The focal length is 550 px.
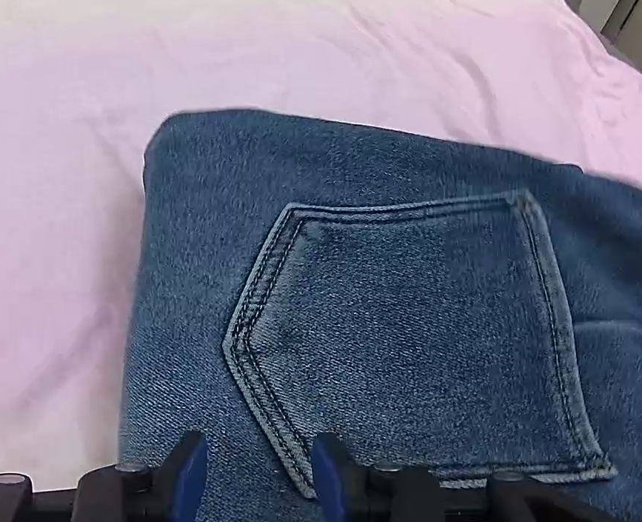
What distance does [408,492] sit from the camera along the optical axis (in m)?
0.092

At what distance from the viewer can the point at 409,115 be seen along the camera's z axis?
41.1 centimetres

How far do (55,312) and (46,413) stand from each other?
5.2cm

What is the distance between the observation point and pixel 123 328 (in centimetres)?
24.6

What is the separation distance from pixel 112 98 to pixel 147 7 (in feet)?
0.415

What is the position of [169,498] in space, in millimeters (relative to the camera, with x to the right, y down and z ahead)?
(-28, 44, 93)

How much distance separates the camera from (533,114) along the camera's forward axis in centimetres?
47.0

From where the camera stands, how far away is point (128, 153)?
0.312m

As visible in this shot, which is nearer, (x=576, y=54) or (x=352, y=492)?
(x=352, y=492)

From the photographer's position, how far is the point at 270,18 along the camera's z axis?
0.440 meters

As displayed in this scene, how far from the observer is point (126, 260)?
0.882 ft

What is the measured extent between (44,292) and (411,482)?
0.213 meters

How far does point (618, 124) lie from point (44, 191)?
555 mm

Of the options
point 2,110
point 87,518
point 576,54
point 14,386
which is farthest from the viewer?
point 576,54

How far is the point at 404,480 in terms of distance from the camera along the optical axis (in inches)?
3.83

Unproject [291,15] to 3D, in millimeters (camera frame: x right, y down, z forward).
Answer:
(-22, -217, 452)

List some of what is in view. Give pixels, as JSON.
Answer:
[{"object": "jeans", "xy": [405, 300]}, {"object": "back pocket", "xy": [412, 337]}]

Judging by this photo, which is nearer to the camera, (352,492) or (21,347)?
(352,492)
